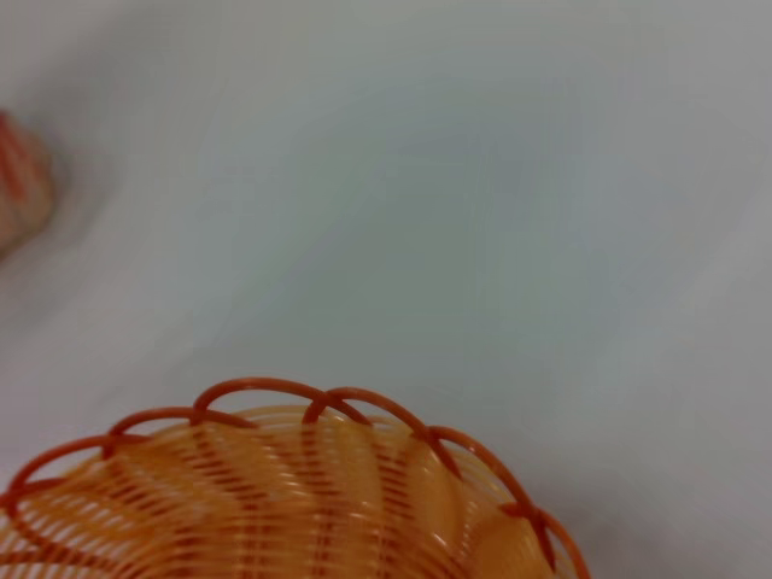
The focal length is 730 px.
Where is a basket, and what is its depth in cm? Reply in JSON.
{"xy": [320, 489], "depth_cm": 22.1}
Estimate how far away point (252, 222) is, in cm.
29.8
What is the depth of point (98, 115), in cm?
34.6
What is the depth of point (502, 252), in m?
0.27
